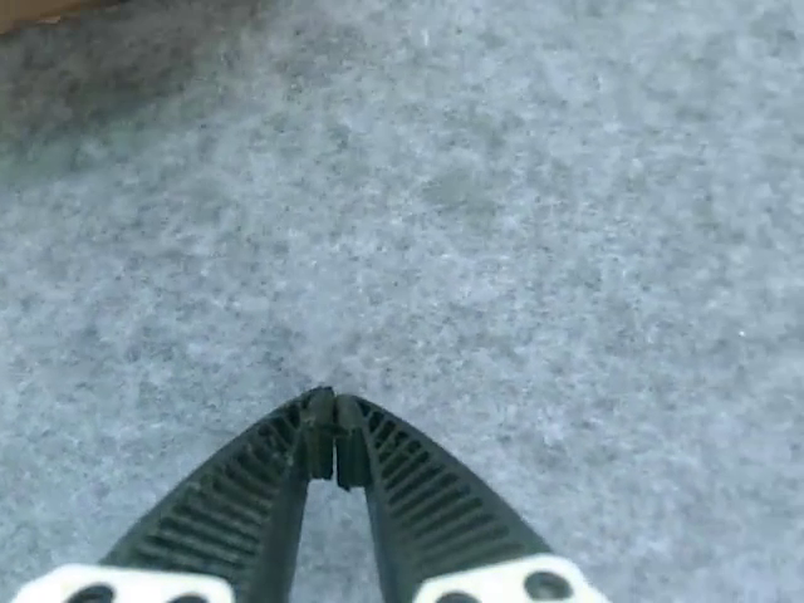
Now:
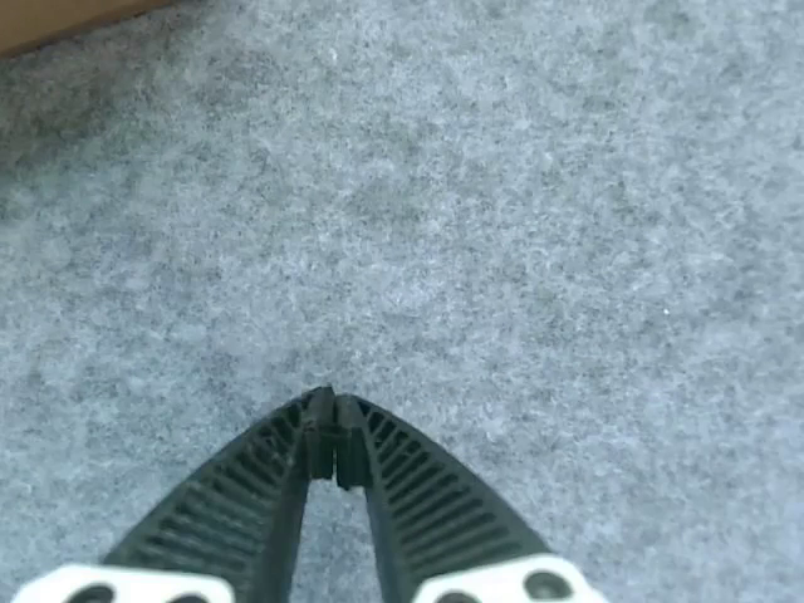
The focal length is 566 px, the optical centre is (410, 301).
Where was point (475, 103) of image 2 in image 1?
[565, 101]
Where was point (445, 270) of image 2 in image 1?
[517, 268]
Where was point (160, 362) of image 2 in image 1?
[218, 330]
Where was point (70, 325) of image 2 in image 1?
[132, 284]
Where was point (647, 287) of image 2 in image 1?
[724, 306]
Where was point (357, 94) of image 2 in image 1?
[444, 80]
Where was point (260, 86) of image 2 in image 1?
[345, 62]
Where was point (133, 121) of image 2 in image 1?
[213, 85]
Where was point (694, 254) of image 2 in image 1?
[776, 277]
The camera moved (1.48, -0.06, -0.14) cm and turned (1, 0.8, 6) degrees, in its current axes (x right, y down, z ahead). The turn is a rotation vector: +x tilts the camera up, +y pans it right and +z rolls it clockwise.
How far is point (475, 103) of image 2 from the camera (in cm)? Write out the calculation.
In image 1: (565, 101)
Lens distortion: small
With the camera's turn undone = (565, 101) rotated by (-1, -0.8, -6) degrees = (535, 98)
Disparity in x = 535 - 475 = 60 px
Pixels from centre = 535 - 410 = 125 px
Depth = (focal length × move right - pixels from centre × move ahead) / disparity = (566 × 1.48 - 125 × (-0.14)) / 60 = (837.68 - (-17.5)) / 60 = 855.18 / 60 = 14.3 cm
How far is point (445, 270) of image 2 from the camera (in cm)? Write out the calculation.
In image 1: (517, 268)
Lens distortion: small
With the camera's turn undone = (517, 268) rotated by (-1, -0.8, -6) degrees = (505, 267)
Disparity in x = 505 - 445 = 60 px
Pixels from centre = 505 - 410 = 95 px
Depth = (focal length × move right - pixels from centre × move ahead) / disparity = (566 × 1.48 - 95 × (-0.14)) / 60 = (837.68 - (-13.3)) / 60 = 850.98 / 60 = 14.2 cm
